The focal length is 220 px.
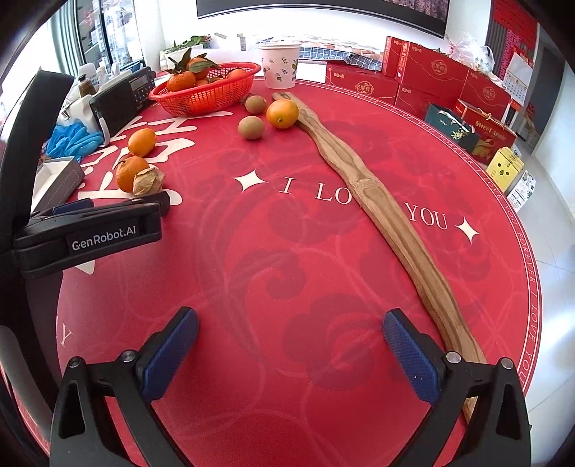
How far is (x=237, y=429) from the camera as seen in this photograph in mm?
80

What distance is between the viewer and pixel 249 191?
164 millimetres

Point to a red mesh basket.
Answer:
[205,95]

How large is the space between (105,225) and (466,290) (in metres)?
0.221

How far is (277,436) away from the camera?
0.079 metres

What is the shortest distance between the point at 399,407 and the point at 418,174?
19.8cm

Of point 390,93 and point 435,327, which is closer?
point 435,327

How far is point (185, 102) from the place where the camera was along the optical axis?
214mm

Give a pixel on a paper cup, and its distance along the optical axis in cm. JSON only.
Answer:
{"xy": [279, 65], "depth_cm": 26.3}

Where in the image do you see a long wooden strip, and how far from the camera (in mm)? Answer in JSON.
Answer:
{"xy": [381, 216], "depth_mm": 141}

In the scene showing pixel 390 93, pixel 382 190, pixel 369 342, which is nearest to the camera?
pixel 369 342

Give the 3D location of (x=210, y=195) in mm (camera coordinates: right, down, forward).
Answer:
(-62, -39, 163)

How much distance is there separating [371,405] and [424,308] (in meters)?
0.065

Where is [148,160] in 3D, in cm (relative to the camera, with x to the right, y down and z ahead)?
(-15.7, -9.6, 19.8)

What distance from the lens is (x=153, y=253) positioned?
0.441 feet

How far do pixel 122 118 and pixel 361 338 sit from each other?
1.499 ft

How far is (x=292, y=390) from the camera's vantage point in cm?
9.3

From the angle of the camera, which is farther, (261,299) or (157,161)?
(157,161)

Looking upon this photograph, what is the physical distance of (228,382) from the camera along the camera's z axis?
0.094 meters

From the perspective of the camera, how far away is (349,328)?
0.361 ft
